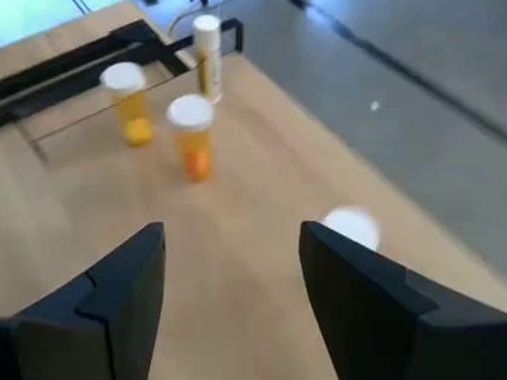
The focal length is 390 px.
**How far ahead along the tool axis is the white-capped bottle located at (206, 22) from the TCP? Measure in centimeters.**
19.4 cm.

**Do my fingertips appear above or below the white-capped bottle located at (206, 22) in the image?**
Below.

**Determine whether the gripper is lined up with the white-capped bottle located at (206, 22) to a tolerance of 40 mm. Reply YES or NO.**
NO.

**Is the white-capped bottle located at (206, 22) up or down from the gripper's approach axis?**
Up.

